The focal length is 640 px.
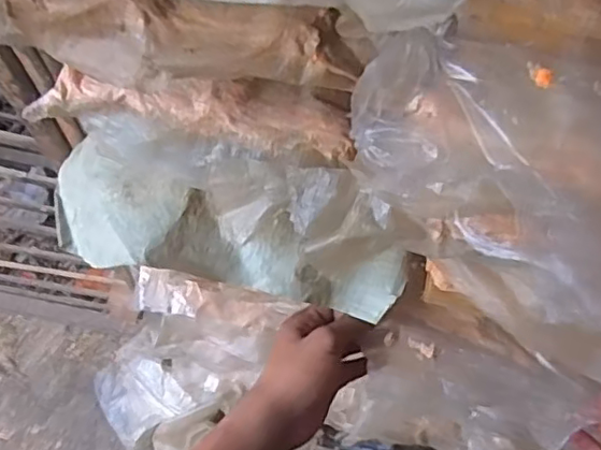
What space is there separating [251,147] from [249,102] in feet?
0.09

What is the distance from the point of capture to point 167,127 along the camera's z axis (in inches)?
16.09

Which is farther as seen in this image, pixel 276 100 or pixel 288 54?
pixel 276 100

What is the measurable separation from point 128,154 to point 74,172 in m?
0.08

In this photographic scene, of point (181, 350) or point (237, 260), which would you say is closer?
point (237, 260)

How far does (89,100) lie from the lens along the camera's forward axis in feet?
1.34

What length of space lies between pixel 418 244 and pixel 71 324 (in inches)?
46.66

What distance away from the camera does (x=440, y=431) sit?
42.50 inches

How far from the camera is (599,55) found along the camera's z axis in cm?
25.6

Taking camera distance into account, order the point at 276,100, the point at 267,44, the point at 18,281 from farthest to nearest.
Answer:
the point at 18,281, the point at 276,100, the point at 267,44

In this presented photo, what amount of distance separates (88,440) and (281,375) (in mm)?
1040

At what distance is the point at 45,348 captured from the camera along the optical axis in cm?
141.0

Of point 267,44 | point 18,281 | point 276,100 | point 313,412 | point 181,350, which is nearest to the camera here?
point 267,44

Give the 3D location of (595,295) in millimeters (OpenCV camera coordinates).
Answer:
(112, 27, 242)

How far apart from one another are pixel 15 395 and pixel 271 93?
1.22 metres

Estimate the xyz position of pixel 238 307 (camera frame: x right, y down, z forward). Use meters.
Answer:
(-0.075, 0.100, 0.766)

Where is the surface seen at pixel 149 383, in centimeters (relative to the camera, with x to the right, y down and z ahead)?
(-29.9, 31.6, 126.1)

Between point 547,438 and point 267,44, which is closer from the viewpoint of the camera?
point 267,44

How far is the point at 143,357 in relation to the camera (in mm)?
1300

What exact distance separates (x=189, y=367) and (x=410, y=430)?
1.454 feet

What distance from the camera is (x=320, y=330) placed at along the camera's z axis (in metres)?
0.47

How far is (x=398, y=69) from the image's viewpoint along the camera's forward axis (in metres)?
0.23

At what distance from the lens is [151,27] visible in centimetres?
32.3
